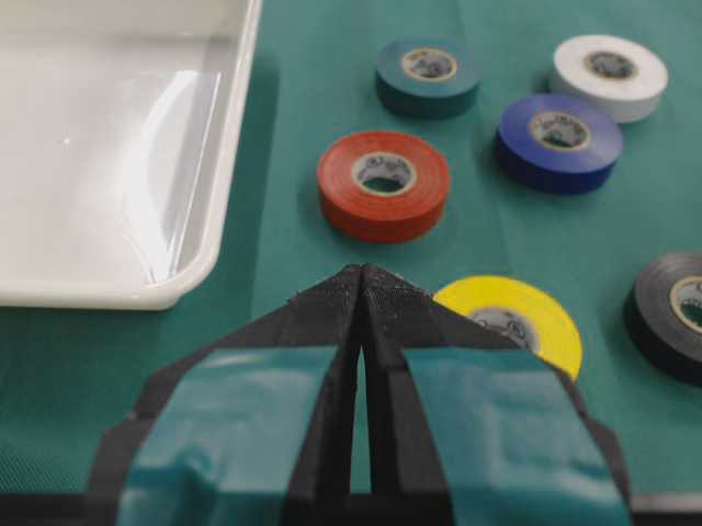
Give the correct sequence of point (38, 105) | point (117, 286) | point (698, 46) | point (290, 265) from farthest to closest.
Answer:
point (698, 46)
point (38, 105)
point (290, 265)
point (117, 286)

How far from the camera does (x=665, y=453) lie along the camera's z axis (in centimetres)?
30.2

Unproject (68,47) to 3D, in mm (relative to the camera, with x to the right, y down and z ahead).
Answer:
(-195, -152, 501)

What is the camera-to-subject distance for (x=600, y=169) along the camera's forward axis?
0.404m

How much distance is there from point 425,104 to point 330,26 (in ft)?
0.433

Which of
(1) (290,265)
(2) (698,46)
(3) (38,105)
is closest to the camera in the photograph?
(1) (290,265)

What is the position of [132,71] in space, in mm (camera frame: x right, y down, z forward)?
(-144, -130, 485)

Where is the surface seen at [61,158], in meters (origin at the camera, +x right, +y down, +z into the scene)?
(-0.167, -0.061, 0.419)

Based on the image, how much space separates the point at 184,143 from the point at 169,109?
0.038m

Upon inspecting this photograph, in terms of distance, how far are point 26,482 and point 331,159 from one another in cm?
22.8

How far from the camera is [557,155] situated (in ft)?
1.347

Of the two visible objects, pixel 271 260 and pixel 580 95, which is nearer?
pixel 271 260

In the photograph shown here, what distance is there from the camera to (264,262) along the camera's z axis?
0.368 meters

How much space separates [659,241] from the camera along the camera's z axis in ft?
1.283

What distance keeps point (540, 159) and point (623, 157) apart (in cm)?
7.1

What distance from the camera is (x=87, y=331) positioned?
1.096ft

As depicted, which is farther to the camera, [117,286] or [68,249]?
[68,249]

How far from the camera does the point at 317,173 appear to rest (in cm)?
41.8

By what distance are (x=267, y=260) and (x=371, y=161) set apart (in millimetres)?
91

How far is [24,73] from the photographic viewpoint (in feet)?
1.568

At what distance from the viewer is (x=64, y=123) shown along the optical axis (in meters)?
0.443

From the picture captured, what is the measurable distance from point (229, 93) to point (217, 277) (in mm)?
108

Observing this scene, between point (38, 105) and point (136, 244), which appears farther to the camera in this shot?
point (38, 105)
